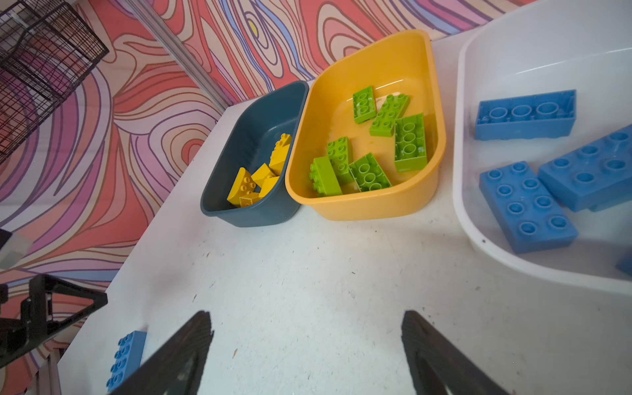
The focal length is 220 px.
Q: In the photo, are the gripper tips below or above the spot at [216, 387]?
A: The gripper tips appear above the spot at [216, 387] in the photo.
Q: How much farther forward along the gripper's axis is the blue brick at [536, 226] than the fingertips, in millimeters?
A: Estimated 68 millimeters.
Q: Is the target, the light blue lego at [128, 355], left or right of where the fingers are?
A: The answer is left.
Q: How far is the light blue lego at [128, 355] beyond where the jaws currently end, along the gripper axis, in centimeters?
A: Approximately 13.0 centimeters.
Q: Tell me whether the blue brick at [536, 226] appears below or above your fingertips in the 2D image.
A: The blue brick at [536, 226] appears above the fingertips in the 2D image.
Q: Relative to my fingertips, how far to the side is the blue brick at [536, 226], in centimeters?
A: 16.7 centimeters right.
